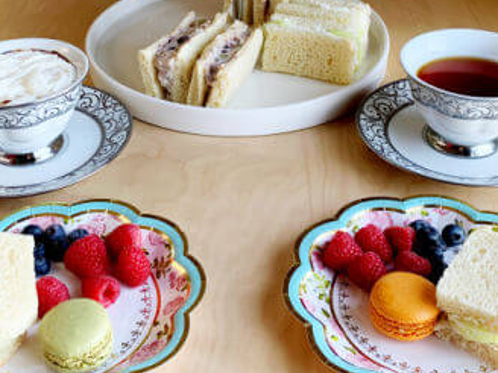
From the viewpoint of this photo, the white ceramic tier plate at <252, 96> is 1056 millimetres away.
From the viewpoint of this photo, the white bread sandwich at <316, 38> is 1056 millimetres away.
From the viewpoint of this photo, the surface at <122, 279> is 856 millimetres away.
From the viewpoint of this photo, the surface at <246, 347> is 825 millimetres away.
From the viewpoint of this photo, the surface at <287, 370> is 809 millimetres away.
From the viewpoint of this photo, the surface at <53, 97> is 936 millimetres away.
The estimated distance from the white ceramic tier plate at <252, 96> to the white bread sandwich at <316, 38> is 74 millimetres.
